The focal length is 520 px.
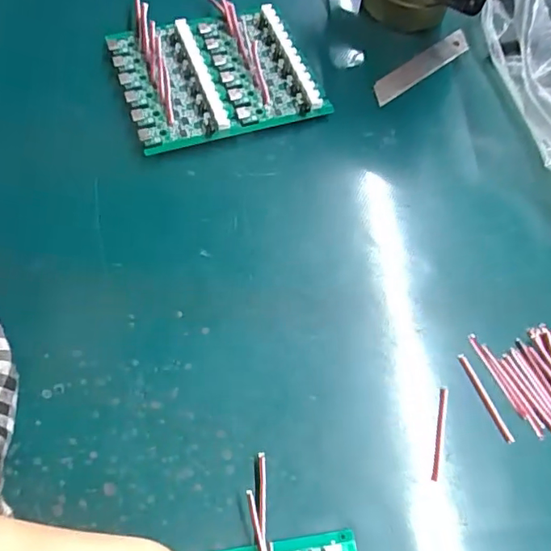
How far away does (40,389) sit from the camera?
25.2 cm

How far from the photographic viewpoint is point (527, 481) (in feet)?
0.829

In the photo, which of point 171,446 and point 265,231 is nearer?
point 171,446

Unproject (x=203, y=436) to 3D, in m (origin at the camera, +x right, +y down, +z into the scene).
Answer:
(-0.036, 0.079, 0.250)

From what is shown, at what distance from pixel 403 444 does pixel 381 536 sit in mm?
44

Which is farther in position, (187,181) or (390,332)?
(187,181)

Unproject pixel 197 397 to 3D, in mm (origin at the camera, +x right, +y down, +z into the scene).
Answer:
(-40, 62, 258)

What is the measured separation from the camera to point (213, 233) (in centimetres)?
29.7

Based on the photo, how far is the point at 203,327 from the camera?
0.274 m

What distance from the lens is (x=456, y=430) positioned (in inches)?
10.29

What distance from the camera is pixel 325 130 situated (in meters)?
0.343

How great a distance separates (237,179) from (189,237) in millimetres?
50

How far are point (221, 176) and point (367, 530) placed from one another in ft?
0.686

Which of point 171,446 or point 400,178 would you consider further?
point 400,178

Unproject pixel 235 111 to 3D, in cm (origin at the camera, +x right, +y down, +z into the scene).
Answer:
(-2.6, -10.4, 33.2)

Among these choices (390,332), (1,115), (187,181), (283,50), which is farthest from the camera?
(1,115)

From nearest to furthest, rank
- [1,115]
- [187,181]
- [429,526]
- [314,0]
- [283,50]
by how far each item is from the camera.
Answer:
1. [429,526]
2. [187,181]
3. [283,50]
4. [314,0]
5. [1,115]

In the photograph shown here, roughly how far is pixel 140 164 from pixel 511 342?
0.242m

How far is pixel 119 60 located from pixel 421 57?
211mm

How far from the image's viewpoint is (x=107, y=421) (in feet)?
0.817

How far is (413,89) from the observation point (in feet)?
1.199

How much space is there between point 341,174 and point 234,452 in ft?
0.584

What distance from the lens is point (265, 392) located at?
0.264 meters
